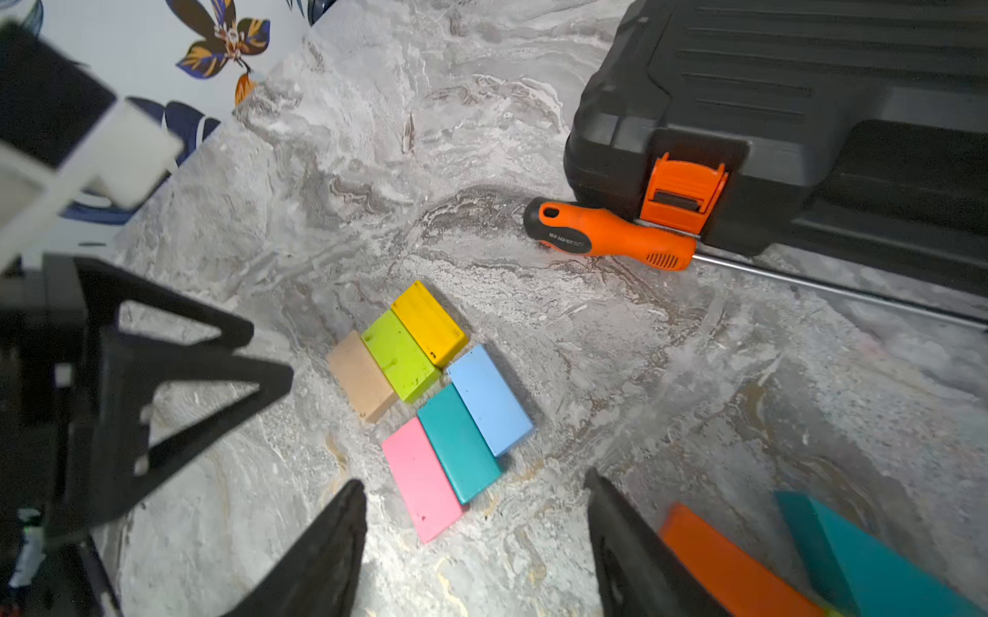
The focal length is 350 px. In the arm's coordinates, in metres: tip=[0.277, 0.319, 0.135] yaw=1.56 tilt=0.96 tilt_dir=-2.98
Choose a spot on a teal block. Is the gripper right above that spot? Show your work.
Teal block: at (458, 442)
Spot straight below the gripper: (530, 494)
Offset right in the picture ≈ -0.041 m
Offset up in the picture ≈ 0.027 m
Picture right, in the arm's axes = (cos(yaw), sin(yaw)) = (cos(1.56), sin(1.56)) = (0.011, 1.000)
Picture up, in the arm's axes = (-sin(yaw), cos(yaw)) = (-1.000, 0.011)
Move = offset right × picture right + offset up × picture up = -0.041 × (0.011, 1.000) + 0.027 × (-1.000, 0.011) = (-0.027, -0.041) m
Goal = tip + move = (0.277, 0.319) + (-0.027, -0.041) = (0.250, 0.278) m
Length of the move = √((-0.027)² + (-0.041)²) = 0.049 m
Lined up (within 0.02 m)? 0.049 ≥ 0.02, so no
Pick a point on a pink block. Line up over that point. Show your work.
Pink block: at (430, 500)
Spot straight below the gripper: (530, 494)
Offset right in the picture ≈ -0.057 m
Offset up in the picture ≈ -0.003 m
Picture right, in the arm's axes = (cos(yaw), sin(yaw)) = (cos(1.56), sin(1.56)) = (0.011, 1.000)
Picture up, in the arm's axes = (-sin(yaw), cos(yaw)) = (-1.000, 0.011)
Move = offset right × picture right + offset up × picture up = -0.057 × (0.011, 1.000) + (-0.003) × (-1.000, 0.011) = (0.002, -0.057) m
Goal = tip + move = (0.277, 0.319) + (0.002, -0.057) = (0.279, 0.262) m
Length of the move = √(0.002² + (-0.057)²) = 0.057 m
Lined up already (within 0.02 m)? 0.057 ≥ 0.02, so no
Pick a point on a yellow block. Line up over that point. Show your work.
Yellow block: at (430, 324)
Spot straight below the gripper: (530, 494)
Offset right in the picture ≈ -0.064 m
Offset up in the picture ≈ 0.101 m
Picture right, in the arm's axes = (cos(yaw), sin(yaw)) = (cos(1.56), sin(1.56)) = (0.011, 1.000)
Picture up, in the arm's axes = (-sin(yaw), cos(yaw)) = (-1.000, 0.011)
Move = offset right × picture right + offset up × picture up = -0.064 × (0.011, 1.000) + 0.101 × (-1.000, 0.011) = (-0.102, -0.063) m
Goal = tip + move = (0.277, 0.319) + (-0.102, -0.063) = (0.175, 0.256) m
Length of the move = √((-0.102)² + (-0.063)²) = 0.120 m
Lined up already (within 0.02 m)? 0.120 ≥ 0.02, so no
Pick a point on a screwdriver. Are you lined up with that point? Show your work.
Screwdriver: at (581, 230)
Spot straight below the gripper: (530, 494)
Offset right in the picture ≈ 0.046 m
Offset up in the picture ≈ 0.145 m
Picture right, in the arm's axes = (cos(yaw), sin(yaw)) = (cos(1.56), sin(1.56)) = (0.011, 1.000)
Picture up, in the arm's axes = (-sin(yaw), cos(yaw)) = (-1.000, 0.011)
Move = offset right × picture right + offset up × picture up = 0.046 × (0.011, 1.000) + 0.145 × (-1.000, 0.011) = (-0.144, 0.048) m
Goal = tip + move = (0.277, 0.319) + (-0.144, 0.048) = (0.133, 0.367) m
Length of the move = √((-0.144)² + 0.048²) = 0.152 m
Lined up (within 0.02 m)? 0.152 ≥ 0.02, so no
